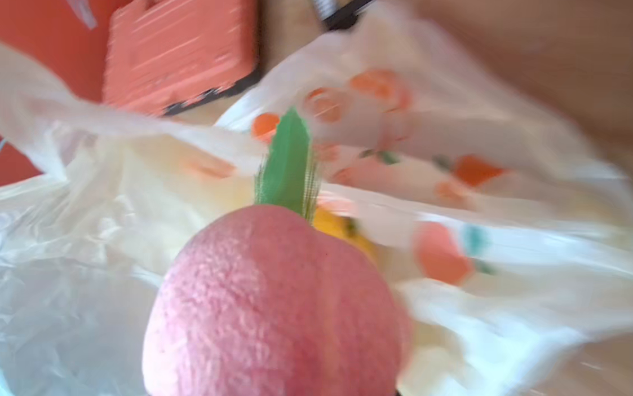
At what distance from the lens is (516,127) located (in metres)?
0.333

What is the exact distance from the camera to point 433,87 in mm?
352

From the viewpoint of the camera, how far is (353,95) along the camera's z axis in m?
0.385

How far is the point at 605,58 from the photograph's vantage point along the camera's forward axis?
33.0cm

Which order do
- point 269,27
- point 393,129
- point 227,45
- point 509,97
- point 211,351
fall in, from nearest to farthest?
1. point 211,351
2. point 509,97
3. point 393,129
4. point 227,45
5. point 269,27

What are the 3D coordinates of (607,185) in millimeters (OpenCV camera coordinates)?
(213, -9, 306)

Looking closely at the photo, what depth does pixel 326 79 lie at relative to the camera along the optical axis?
0.398 metres

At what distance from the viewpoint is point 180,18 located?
50.3 centimetres

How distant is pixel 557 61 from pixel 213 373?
1.253 feet

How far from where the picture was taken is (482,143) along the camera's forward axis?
13.85 inches

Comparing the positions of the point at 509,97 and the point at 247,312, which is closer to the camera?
the point at 247,312

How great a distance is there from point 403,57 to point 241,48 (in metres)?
0.199

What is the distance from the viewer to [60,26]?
1.797ft

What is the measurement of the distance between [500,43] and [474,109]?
7.6 centimetres

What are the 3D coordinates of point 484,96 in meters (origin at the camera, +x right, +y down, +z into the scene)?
(0.141, -0.082, 0.338)

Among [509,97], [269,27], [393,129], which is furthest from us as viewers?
[269,27]

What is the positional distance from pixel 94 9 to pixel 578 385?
0.742 meters

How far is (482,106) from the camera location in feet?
1.111

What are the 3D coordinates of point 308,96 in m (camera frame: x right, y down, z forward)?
(-0.011, -0.103, 0.410)

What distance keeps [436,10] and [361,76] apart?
0.377 feet

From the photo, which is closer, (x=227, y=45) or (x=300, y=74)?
(x=300, y=74)

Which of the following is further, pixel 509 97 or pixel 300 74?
pixel 300 74

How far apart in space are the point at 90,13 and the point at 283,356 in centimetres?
69.7
